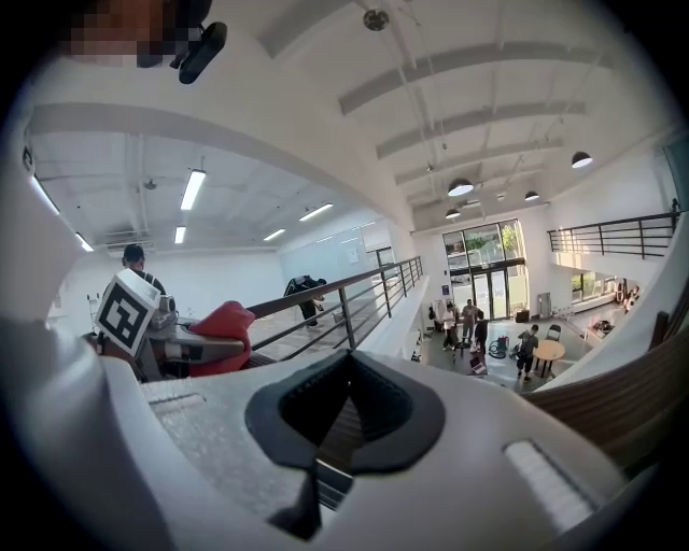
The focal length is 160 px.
> Say the depth of the surface at (251,237).
It's 5.73 meters away.
> What is the distance between the camera and the surface at (467,236)?
5.93 meters, roughly.
> Could you work out the distance between the surface at (324,207) and the surface at (216,237)?
Close to 4.06 meters.
> Say how far the surface at (467,236) is from the surface at (251,237).
They're about 8.85 meters apart.
> Can you see whether the surface at (324,207) or the surface at (215,344) is farther from the camera?
The surface at (324,207), it's more distant.
> Tell me how far into the scene the surface at (219,367) sits, measured from the camera.
It's roughly 0.17 meters from the lens.
